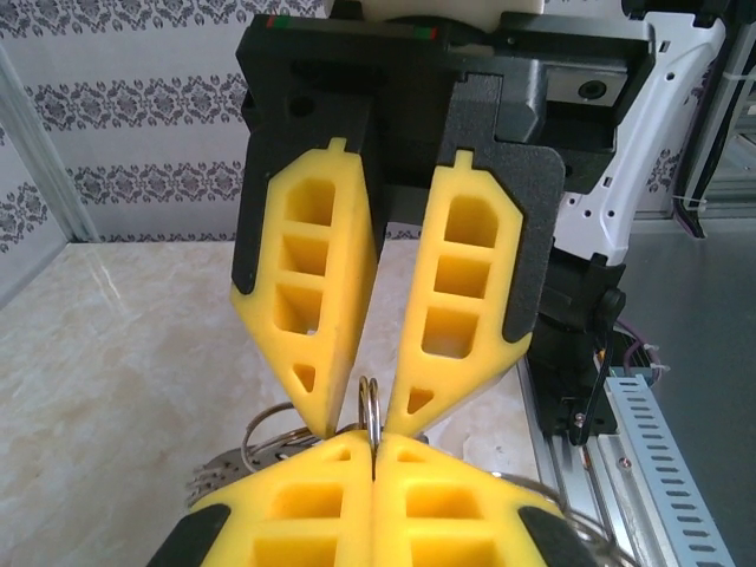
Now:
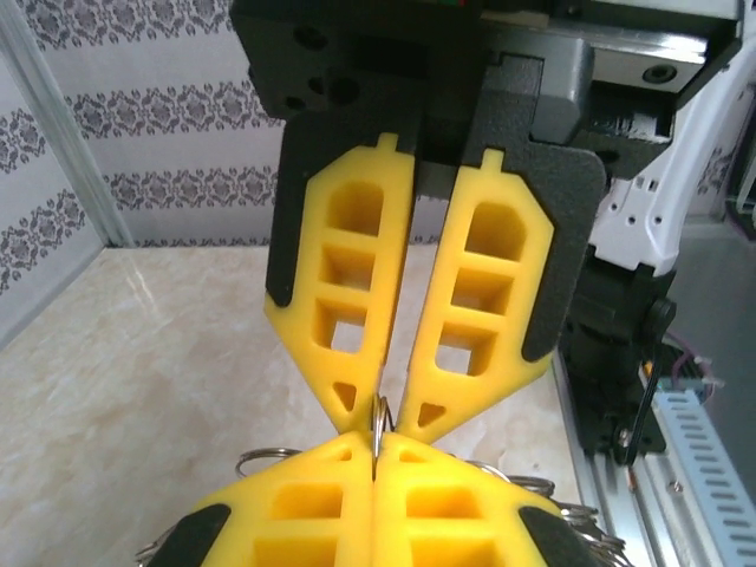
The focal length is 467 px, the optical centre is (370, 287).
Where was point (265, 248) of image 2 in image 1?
[233, 242]
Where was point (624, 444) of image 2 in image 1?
[579, 425]
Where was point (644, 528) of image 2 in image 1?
[596, 500]
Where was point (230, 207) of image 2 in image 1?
[200, 202]
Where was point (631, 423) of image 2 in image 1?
[585, 405]
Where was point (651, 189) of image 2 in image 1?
[605, 185]
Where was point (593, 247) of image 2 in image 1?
[553, 238]
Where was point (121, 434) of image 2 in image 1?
[90, 428]
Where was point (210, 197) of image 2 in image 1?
[179, 192]
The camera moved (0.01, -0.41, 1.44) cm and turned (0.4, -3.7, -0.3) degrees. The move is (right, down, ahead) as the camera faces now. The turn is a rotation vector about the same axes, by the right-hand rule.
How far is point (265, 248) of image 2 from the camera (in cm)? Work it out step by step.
In image 1: (233, 242)
Lens distortion: small
Corrected for the turn = (233, 242) rotated by (-0.4, 3.7, 0.3) degrees = (265, 245)
Shift in y = 245 − 248 = -3 px, too small to triangulate
Depth ≈ 75.1 cm
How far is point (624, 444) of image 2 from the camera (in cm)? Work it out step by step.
In image 1: (579, 425)
Lens distortion: small
Corrected for the turn = (579, 425) rotated by (-0.4, 3.7, 0.3) degrees = (616, 434)
Shift in y = 434 − 444 = -10 px
Pixels from centre = 434 − 287 = 147 px
Depth = (focal length × move down − pixels from centre × move ahead) ÷ shift = (467 × (-0.41) − 147 × 1.44) ÷ (-10) = (-191.47 − 211.68) ÷ (-10) = -403.15 ÷ (-10) = 40.3 cm
